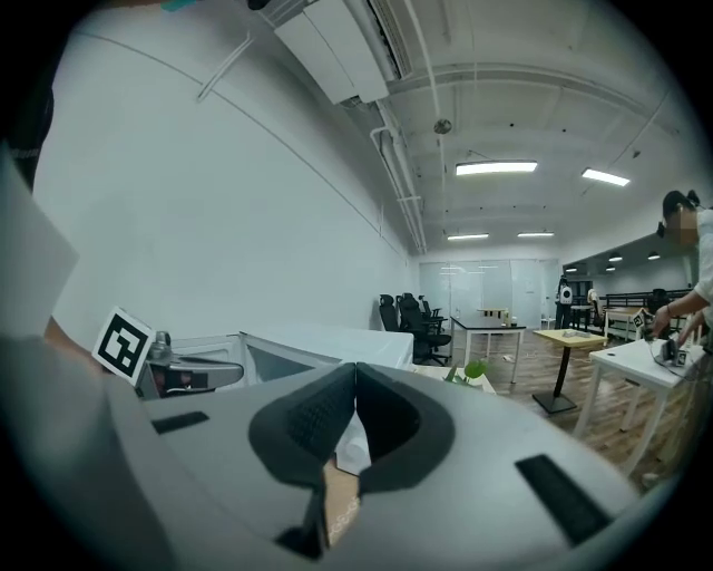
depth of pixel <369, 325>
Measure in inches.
86.5 in
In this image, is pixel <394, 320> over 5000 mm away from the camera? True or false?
False
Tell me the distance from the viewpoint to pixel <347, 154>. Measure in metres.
1.718 m
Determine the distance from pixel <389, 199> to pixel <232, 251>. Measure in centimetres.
339.7 cm
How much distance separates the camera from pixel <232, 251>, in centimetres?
68.7 cm
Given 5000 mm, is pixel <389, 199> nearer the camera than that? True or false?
True
